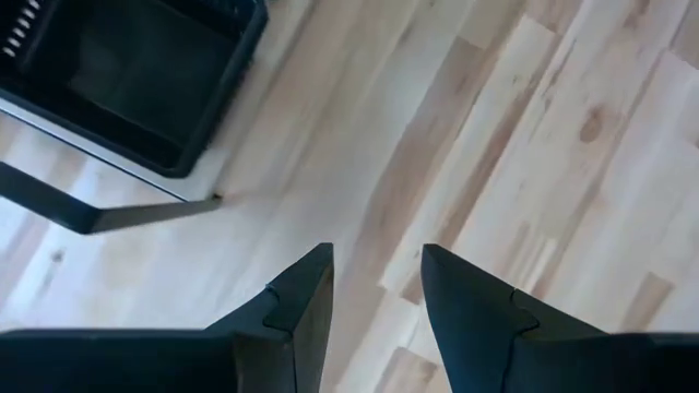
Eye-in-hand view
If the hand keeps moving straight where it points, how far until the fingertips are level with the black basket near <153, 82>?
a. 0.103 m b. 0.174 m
b.

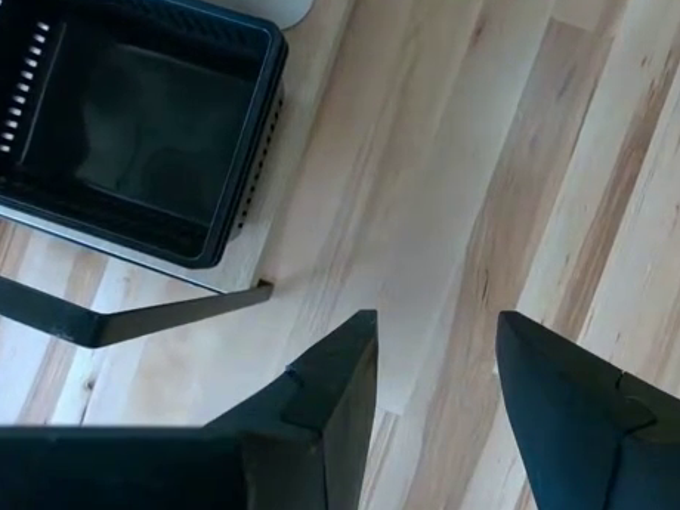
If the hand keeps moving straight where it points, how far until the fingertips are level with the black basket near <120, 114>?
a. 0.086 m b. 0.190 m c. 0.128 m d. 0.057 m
b.

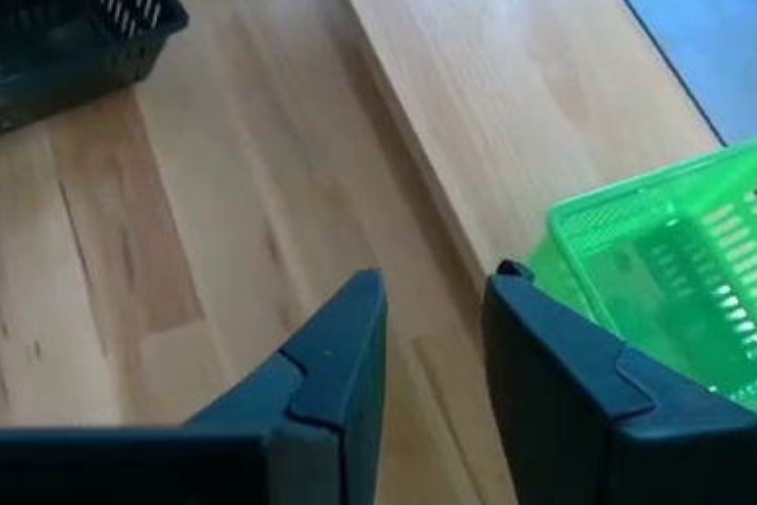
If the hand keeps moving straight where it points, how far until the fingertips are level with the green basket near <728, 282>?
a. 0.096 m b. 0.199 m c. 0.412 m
b.

